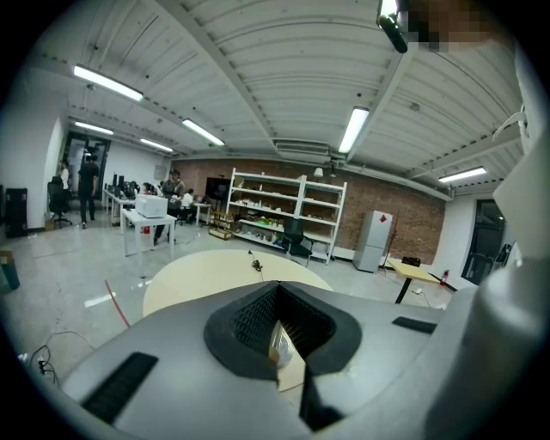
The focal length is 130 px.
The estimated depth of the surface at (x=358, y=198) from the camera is 3.2 m.
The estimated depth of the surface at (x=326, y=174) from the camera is 3.4 m.
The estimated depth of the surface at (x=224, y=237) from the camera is 3.2 m.
